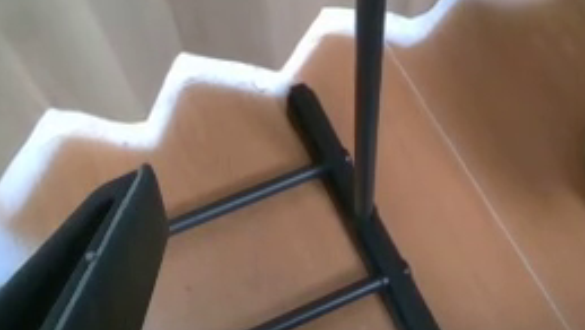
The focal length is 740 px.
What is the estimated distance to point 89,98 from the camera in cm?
89.9

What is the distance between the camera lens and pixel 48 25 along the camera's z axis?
790 millimetres

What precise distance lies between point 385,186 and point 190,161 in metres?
0.245

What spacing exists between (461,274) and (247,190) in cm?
27.6

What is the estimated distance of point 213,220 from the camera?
90.6cm

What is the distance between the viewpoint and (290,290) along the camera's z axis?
85.1cm

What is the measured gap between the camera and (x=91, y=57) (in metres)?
0.827

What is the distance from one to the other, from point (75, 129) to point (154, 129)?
0.097 metres

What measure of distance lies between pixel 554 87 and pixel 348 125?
0.288 meters

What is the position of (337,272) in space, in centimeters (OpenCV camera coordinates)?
(5.6, 12.5, 85.9)

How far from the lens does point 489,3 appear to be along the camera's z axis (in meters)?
1.060

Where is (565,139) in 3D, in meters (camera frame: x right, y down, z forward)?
(0.360, -0.036, 0.937)

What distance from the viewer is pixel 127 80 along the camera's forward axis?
0.876 m

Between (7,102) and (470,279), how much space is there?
55.9 cm

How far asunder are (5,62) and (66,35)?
8.9 centimetres

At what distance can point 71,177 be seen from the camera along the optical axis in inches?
37.29

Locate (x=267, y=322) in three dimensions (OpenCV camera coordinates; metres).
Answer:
(-0.025, 0.174, 0.821)

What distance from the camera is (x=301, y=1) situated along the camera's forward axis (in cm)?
93.8
